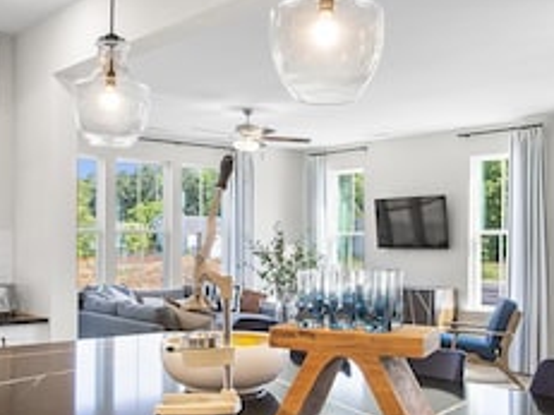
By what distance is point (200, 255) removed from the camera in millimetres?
2020

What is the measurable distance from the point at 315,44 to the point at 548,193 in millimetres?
6511

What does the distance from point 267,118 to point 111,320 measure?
110 inches

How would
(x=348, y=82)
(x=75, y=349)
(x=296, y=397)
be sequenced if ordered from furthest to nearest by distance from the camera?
(x=75, y=349) > (x=348, y=82) > (x=296, y=397)

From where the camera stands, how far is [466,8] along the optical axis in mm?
4214

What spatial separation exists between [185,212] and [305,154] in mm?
2126

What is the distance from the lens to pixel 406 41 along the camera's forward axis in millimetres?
4897

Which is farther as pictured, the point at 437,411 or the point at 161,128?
the point at 161,128

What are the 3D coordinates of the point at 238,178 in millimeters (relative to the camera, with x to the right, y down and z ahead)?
(-494, -362, 9557)

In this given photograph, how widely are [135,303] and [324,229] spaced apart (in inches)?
157

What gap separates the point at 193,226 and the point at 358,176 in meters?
2.40

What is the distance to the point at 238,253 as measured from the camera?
9.59 metres

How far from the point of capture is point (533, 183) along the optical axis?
7777mm

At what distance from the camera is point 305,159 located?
10551mm

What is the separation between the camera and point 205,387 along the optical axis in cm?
193

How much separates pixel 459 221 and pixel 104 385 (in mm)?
6988

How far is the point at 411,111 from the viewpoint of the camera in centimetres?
744

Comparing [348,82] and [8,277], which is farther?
[8,277]

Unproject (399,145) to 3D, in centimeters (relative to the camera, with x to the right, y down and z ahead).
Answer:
(154, -78, 936)

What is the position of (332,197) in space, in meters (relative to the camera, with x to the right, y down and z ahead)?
(0.77, -0.12, 10.27)

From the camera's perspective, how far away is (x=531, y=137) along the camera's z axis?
784 centimetres

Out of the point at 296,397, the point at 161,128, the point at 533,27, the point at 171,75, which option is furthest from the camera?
the point at 161,128

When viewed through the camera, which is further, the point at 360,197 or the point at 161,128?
the point at 360,197
